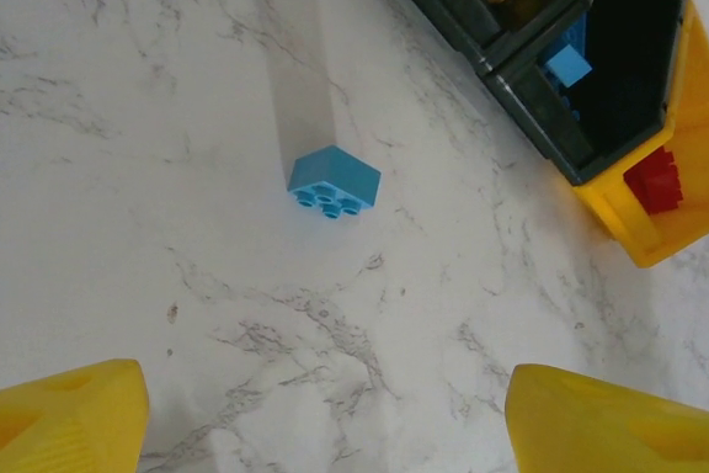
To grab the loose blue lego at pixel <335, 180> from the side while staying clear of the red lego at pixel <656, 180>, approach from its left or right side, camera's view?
Left

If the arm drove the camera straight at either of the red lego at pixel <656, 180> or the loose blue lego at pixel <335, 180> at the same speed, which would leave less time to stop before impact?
The loose blue lego

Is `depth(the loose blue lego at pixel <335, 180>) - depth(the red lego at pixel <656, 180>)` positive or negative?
Negative

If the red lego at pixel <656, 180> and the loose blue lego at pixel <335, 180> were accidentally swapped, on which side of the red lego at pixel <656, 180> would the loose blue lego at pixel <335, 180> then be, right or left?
Right

